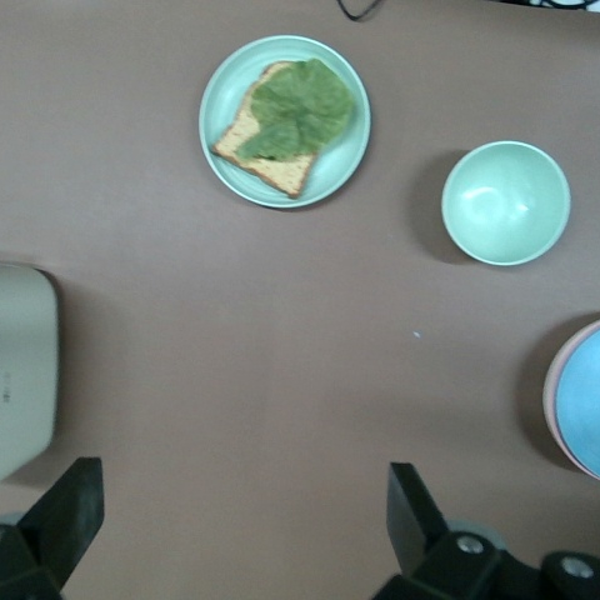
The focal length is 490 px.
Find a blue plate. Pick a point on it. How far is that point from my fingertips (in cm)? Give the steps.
Where the fingertips would meet: pixel (246, 488), depth ≈ 16.4 cm
Blue plate: pixel (338, 161), depth ≈ 58.0 cm
Forward = object depth - fingertip depth = 58.0 - 16.4 = 41.6 cm
Right of the fingertips ≈ 8.4 cm
Down from the fingertips ≈ -23.4 cm
Distance = sqrt(forward^2 + right^2 + down^2) = sqrt(41.6^2 + 8.4^2 + (-23.4)^2) = 48.5 cm
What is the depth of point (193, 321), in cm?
61.4
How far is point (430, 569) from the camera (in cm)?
9.8
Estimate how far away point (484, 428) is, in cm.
59.6
